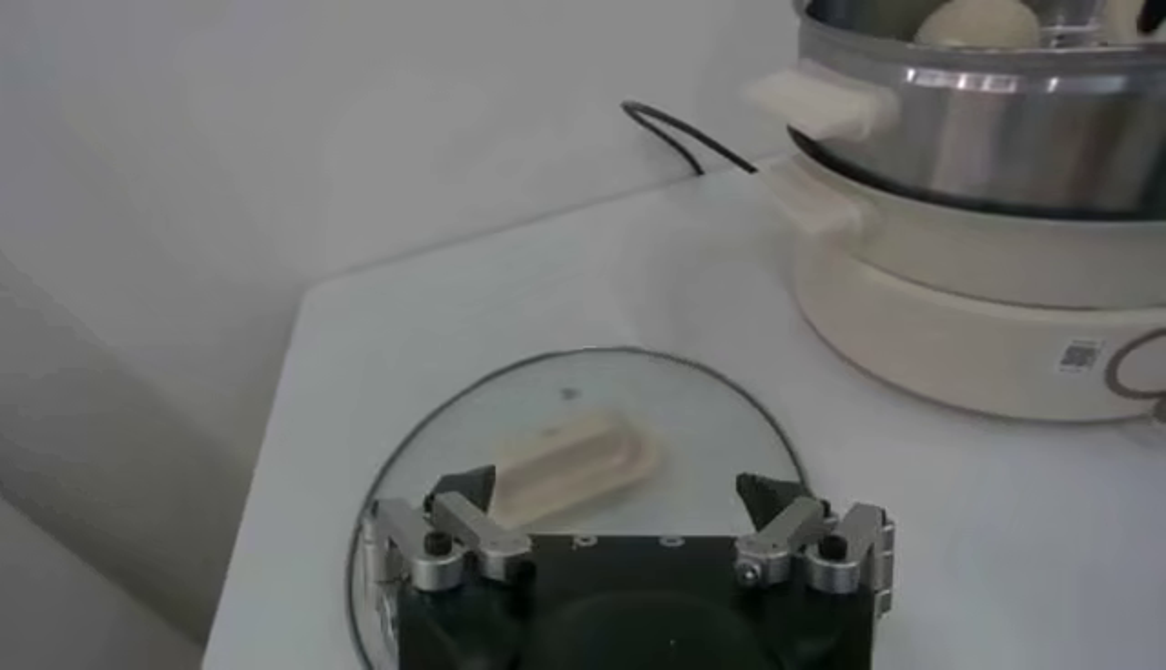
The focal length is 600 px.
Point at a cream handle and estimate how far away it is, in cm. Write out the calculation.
Pixel: (574, 459)
Endpoints: (554, 427), (584, 503)
Size in the image = sqrt((584 - 554)**2 + (503 - 427)**2) = 82 px
True size ~ 4.7 cm
Depth = focal length * true size / size in the image = 600 * 4.7 / 82 = 34.4 cm
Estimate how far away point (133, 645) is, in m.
0.63
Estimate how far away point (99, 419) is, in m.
0.66
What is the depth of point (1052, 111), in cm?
25.1
